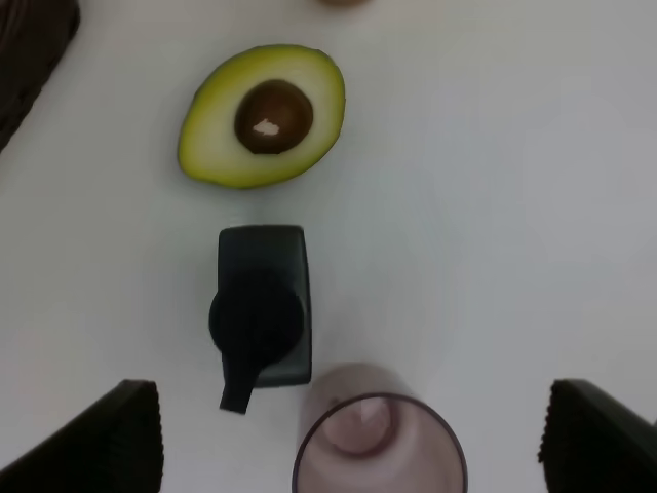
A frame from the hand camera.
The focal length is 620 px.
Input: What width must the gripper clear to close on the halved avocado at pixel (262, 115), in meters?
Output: ~0.075 meters
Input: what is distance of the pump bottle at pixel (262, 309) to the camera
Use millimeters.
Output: ~200 millimeters
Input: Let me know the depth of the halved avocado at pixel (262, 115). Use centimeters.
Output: ~29.0 centimeters
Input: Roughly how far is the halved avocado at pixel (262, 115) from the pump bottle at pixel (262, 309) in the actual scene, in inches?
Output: ~4.8 inches
